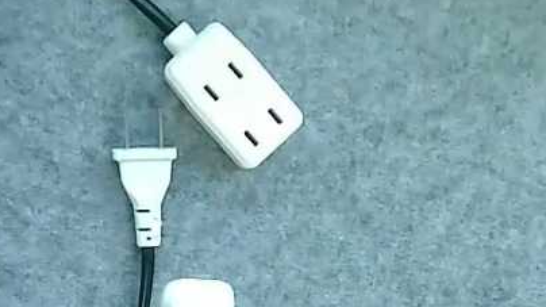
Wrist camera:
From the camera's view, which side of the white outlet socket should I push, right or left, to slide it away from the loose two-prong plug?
left
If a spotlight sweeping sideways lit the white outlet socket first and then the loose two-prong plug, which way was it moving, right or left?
left
